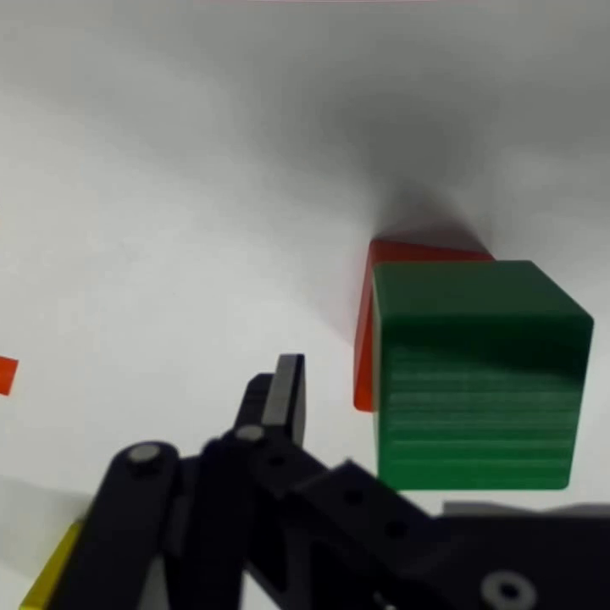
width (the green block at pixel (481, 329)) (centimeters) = 5
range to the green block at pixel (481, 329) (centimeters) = 13
